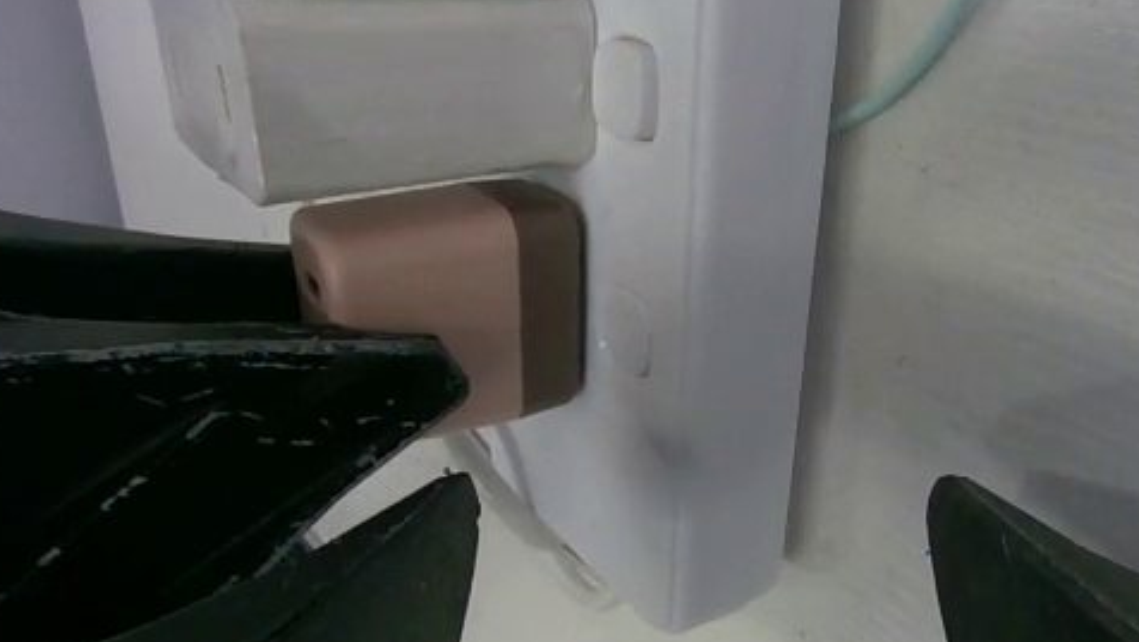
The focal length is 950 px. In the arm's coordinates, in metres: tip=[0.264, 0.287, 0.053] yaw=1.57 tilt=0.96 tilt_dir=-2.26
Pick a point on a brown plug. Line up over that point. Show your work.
Brown plug: pixel (470, 264)
Going straight down, the gripper lands at: (871, 434)
Offset right in the image ≈ -0.039 m
Offset up in the image ≈ 0.034 m
Image right, in the arm's axes = (cos(yaw), sin(yaw)) = (cos(1.57), sin(1.57)) = (0.001, 1.000)
Image up, in the arm's axes = (-sin(yaw), cos(yaw)) = (-1.000, 0.001)
Move = offset right × image right + offset up × image up = -0.039 × (0.001, 1.000) + 0.034 × (-1.000, 0.001) = (-0.034, -0.039) m
Target = tip + move = (0.264, 0.287) + (-0.034, -0.039) = (0.230, 0.248) m
Length of the move = √((-0.034)² + (-0.039)²) = 0.052 m
Lined up before the move (within 0.02 m)? 0.052 ≥ 0.02, so no
